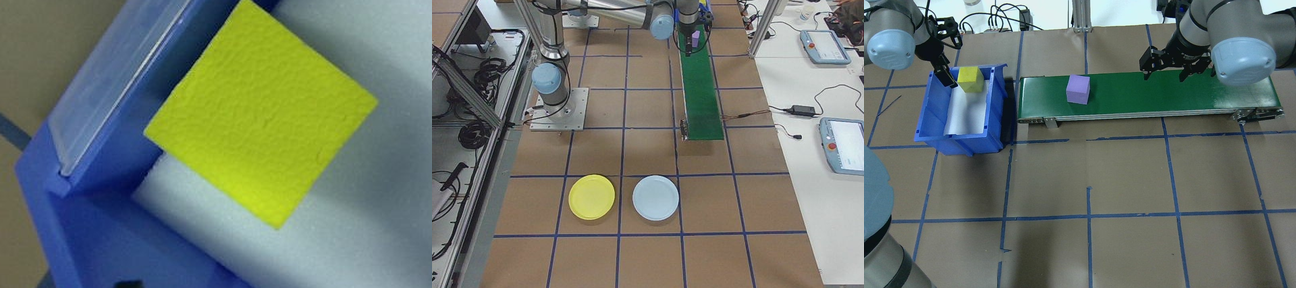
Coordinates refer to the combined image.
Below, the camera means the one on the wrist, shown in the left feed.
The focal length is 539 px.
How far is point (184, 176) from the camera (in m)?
0.262
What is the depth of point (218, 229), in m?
0.263
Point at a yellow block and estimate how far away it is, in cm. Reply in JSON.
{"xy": [258, 122], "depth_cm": 19.1}
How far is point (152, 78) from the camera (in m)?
0.217
